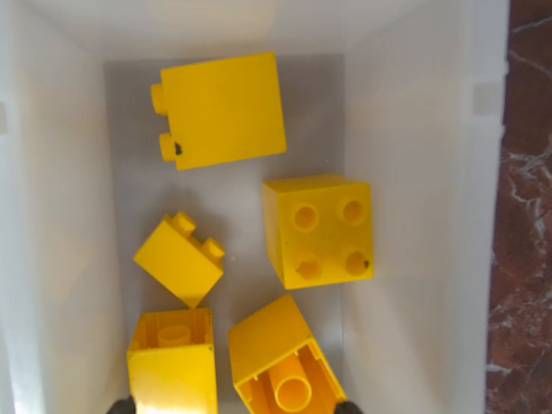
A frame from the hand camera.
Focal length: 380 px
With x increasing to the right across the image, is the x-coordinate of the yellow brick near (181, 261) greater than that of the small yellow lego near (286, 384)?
No
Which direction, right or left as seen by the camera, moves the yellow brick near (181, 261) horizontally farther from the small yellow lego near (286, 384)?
Left
